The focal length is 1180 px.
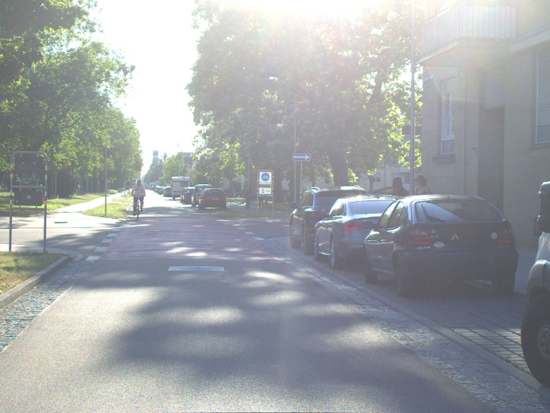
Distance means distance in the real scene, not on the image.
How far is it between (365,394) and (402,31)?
47.4m

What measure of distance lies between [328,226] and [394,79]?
105 feet

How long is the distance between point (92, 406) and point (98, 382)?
837 mm

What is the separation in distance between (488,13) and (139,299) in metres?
14.5

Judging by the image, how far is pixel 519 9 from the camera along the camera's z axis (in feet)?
88.5

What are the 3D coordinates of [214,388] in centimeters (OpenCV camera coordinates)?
(-44, 132, 864)

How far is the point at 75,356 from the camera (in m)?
10.3

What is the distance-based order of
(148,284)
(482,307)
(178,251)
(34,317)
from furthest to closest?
(178,251) > (148,284) > (482,307) > (34,317)

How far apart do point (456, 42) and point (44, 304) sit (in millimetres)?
15881

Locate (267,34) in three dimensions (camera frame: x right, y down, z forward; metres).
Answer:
(-0.33, -8.09, 56.02)

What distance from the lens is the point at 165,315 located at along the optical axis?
13.4 meters

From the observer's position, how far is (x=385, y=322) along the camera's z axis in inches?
538

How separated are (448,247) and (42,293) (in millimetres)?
5616

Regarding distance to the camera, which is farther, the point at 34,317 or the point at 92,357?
the point at 34,317

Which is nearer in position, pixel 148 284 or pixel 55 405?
pixel 55 405

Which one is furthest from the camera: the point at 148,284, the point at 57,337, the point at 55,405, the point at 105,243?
the point at 105,243

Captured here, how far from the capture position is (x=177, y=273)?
1992 cm

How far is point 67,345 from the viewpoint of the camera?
430 inches

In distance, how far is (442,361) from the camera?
1070cm

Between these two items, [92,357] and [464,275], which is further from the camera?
[464,275]

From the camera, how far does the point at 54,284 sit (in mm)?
17876

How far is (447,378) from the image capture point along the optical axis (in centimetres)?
956

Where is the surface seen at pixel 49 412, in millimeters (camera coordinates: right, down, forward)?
(-1505, 1364, 7851)
